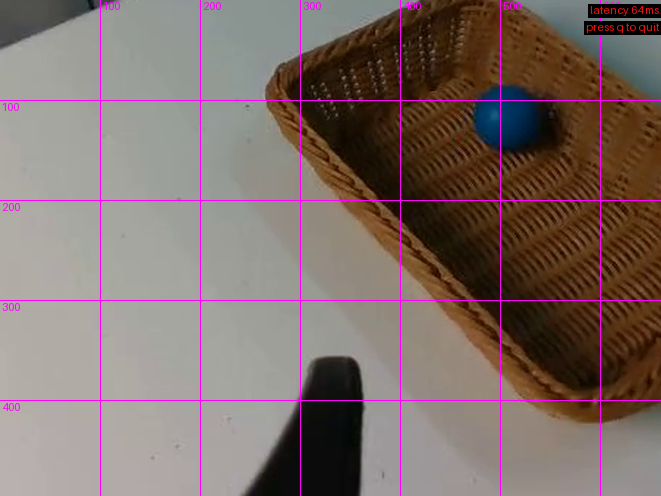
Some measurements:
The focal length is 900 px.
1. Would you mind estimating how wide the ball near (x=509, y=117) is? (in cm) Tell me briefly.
4.5 centimeters or so.
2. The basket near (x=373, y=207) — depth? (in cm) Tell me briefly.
Looks like 52.4 centimeters.
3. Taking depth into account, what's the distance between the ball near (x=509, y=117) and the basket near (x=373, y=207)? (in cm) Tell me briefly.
Around 13.0 centimeters, point to point.
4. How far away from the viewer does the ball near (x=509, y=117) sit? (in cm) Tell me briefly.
About 59.5 centimeters from the camera.
